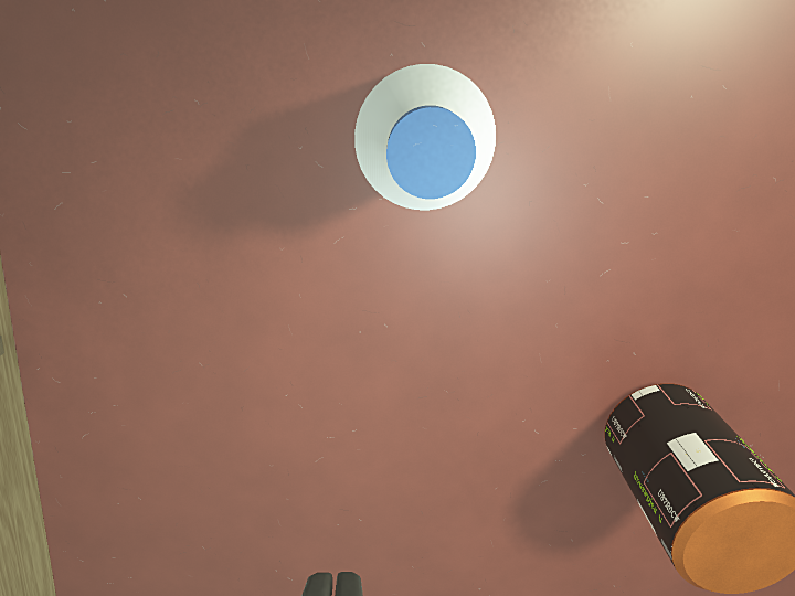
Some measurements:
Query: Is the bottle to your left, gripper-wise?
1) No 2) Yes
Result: 1
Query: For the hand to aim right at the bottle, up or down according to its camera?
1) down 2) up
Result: 2
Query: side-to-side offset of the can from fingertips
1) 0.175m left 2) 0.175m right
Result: 2
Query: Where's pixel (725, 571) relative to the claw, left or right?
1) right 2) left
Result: 1
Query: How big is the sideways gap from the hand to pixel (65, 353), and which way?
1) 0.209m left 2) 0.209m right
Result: 1
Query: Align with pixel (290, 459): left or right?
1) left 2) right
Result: 1
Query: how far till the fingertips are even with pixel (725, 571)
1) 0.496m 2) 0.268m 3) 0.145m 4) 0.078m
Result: 3
